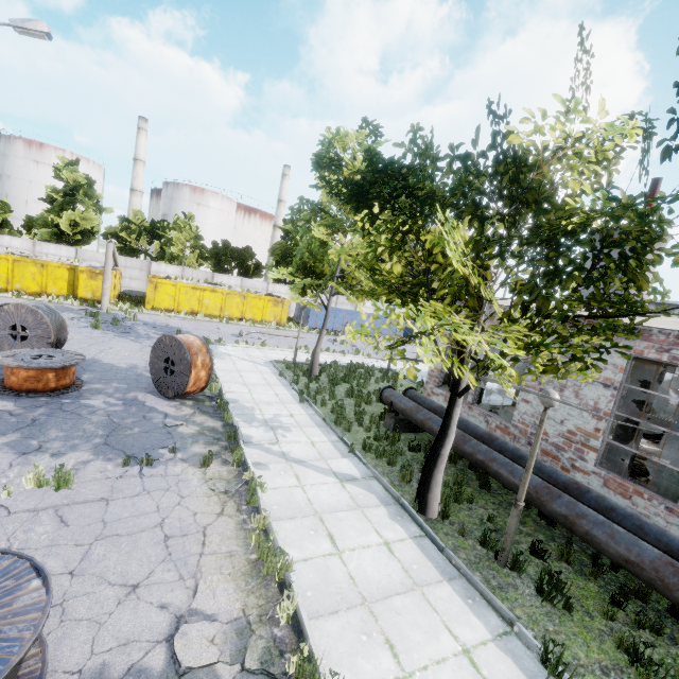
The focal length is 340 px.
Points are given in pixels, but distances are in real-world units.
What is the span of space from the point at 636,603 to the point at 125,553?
879 centimetres

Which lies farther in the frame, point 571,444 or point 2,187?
point 2,187

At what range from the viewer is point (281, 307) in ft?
105

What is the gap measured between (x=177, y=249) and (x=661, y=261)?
3824 centimetres

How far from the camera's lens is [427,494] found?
7.45 meters

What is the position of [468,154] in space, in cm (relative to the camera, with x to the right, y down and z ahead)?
(132, -190, 349)

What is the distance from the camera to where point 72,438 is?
7879 mm

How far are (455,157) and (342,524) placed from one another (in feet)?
21.2

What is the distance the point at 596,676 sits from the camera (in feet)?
15.3

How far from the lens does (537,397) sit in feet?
35.2

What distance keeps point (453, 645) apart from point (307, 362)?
15.2 meters

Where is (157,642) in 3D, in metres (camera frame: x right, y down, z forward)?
(-2.18, 3.63, 4.07)

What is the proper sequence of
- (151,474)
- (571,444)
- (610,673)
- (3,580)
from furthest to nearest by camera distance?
(571,444)
(151,474)
(610,673)
(3,580)

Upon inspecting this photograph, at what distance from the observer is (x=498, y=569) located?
6.31 metres

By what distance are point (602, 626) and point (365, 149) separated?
15.5 metres

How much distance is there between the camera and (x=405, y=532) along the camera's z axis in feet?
22.5

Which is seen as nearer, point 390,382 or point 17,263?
point 390,382

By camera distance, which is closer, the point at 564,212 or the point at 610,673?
the point at 564,212

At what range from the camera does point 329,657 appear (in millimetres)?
4266

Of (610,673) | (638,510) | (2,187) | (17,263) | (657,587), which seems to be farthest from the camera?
(2,187)

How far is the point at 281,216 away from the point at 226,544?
6650 centimetres

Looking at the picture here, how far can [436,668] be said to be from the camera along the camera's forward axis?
4.37 m

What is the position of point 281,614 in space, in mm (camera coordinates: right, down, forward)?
(-795, 3785, 4668)
